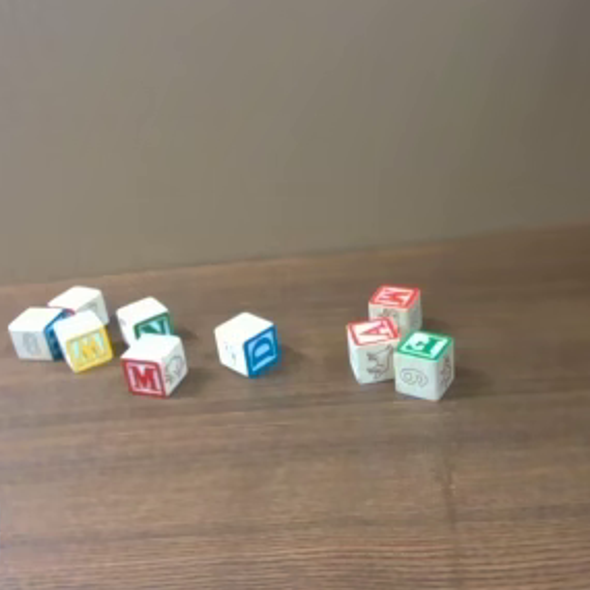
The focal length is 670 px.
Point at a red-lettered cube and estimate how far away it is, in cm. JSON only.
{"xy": [154, 365], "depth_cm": 44.2}
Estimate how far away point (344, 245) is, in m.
0.646
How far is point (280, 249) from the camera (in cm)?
64.5
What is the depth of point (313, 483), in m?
0.364
